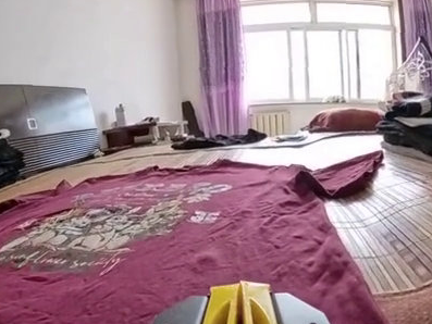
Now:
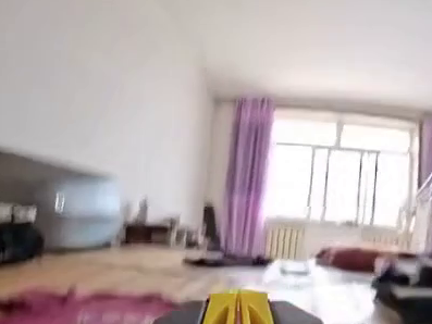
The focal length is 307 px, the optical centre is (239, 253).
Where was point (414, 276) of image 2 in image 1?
[425, 105]
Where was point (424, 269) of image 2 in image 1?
out of view
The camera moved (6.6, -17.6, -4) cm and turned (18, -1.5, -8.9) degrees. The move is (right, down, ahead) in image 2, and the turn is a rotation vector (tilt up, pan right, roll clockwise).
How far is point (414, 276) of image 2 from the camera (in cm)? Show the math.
In image 1: (425, 105)
Lens distortion: too large to triangulate
Estimated depth ≈ 90.9 cm
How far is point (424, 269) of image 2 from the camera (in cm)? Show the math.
In image 1: out of view, so can't triangulate
Estimated depth ≈ 88.8 cm
